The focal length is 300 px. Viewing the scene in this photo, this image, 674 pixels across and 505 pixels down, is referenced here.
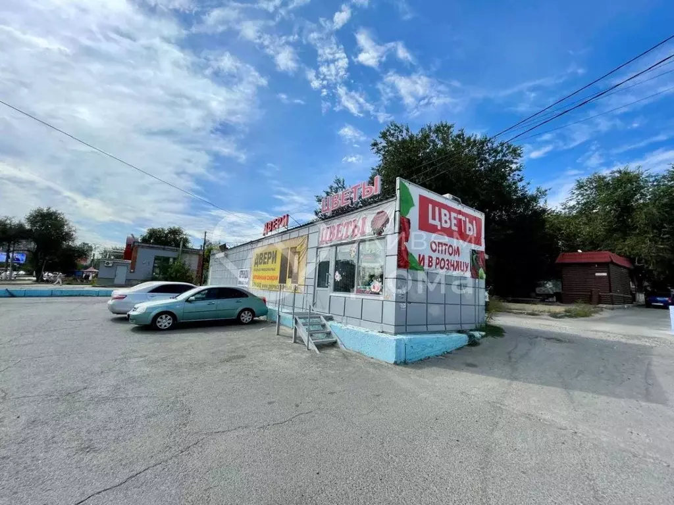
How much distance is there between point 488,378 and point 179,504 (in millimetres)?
5396

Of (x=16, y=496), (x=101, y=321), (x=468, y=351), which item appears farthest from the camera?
(x=101, y=321)

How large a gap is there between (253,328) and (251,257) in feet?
18.6

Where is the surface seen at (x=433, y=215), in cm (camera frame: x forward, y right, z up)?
(830, 263, 101)

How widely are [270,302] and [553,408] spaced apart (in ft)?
34.9

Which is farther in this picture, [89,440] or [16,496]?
[89,440]

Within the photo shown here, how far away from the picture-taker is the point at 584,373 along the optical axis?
6.10 metres

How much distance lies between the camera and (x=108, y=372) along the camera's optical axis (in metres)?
5.47

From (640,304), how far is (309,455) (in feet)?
118

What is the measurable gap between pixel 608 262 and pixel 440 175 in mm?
13405

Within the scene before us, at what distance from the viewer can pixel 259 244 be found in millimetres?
14867

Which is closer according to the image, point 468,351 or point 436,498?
point 436,498

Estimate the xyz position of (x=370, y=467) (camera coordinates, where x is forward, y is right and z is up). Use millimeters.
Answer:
(2918, 318, -2065)

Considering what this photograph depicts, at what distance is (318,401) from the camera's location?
177 inches

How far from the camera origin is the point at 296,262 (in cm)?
1163

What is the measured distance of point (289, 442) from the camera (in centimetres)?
332

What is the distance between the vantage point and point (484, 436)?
3.57m

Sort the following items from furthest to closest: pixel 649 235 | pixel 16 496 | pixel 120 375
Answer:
1. pixel 649 235
2. pixel 120 375
3. pixel 16 496

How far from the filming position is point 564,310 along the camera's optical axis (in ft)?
55.8

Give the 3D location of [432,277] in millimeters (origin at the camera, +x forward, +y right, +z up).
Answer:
(8031, 2508, -651)

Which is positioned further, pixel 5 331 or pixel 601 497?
pixel 5 331

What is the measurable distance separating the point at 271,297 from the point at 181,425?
9.55 m

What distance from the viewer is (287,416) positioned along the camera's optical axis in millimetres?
3969
